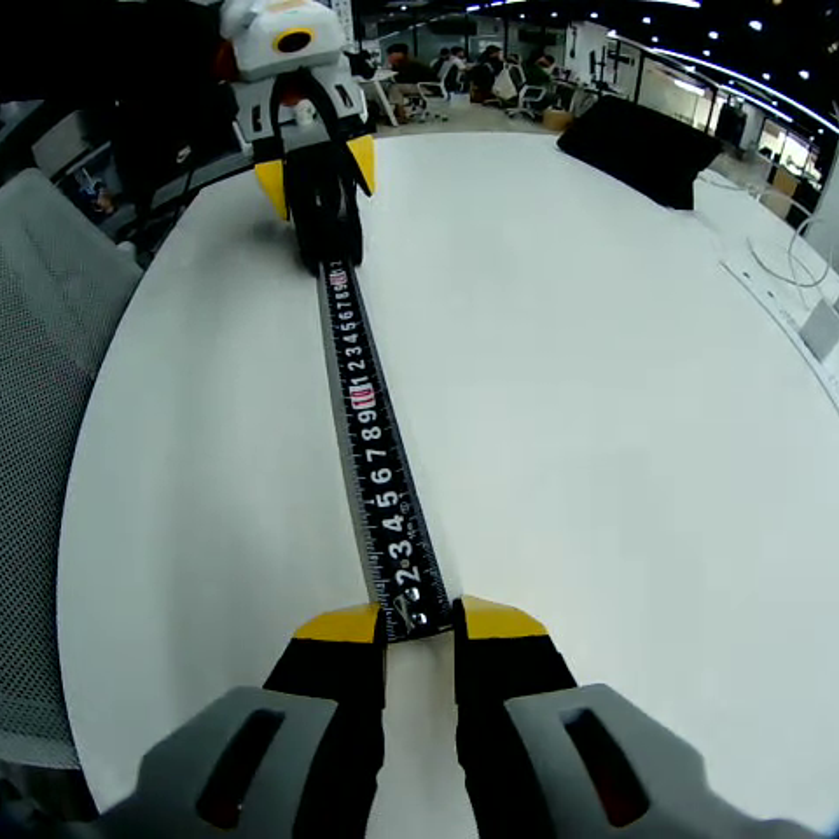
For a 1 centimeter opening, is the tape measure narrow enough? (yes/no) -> no
